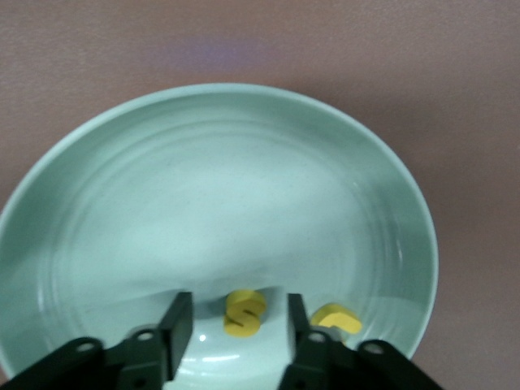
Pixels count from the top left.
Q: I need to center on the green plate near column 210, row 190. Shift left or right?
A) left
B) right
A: A
